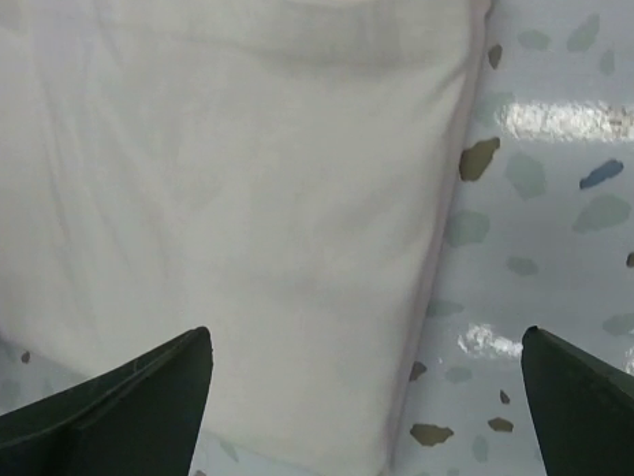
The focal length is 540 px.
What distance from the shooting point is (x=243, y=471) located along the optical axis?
0.276 m

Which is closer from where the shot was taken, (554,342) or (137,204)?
(554,342)

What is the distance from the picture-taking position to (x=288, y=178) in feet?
0.809

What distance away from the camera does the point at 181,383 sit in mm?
126

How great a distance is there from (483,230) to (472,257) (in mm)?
12

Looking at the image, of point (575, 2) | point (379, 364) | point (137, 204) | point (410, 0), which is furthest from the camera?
point (137, 204)

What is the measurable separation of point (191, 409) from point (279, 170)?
0.137m

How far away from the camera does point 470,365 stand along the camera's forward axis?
21.8 centimetres

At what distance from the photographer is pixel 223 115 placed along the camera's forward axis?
0.258 m

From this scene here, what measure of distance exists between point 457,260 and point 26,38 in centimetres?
25.7

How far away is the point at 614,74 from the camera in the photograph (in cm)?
18.5

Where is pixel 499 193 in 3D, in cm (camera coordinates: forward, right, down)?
(20.6, 7.1, -1.7)

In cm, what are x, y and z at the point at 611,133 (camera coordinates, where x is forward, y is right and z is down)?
(18.7, 10.6, -3.8)

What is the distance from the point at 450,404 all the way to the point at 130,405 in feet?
0.517

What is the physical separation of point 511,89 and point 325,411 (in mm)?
162

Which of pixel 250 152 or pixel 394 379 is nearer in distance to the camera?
pixel 394 379

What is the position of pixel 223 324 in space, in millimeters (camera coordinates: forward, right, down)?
(271, -46, 43)

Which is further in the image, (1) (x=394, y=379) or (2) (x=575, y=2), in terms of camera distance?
(1) (x=394, y=379)

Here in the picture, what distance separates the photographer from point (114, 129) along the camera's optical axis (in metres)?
0.288

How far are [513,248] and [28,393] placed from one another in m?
0.304

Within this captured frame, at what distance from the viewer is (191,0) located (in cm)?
26.0

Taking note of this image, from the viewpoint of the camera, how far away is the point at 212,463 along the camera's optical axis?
0.284 m

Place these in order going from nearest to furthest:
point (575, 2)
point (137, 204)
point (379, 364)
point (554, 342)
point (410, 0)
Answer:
point (554, 342) → point (575, 2) → point (410, 0) → point (379, 364) → point (137, 204)
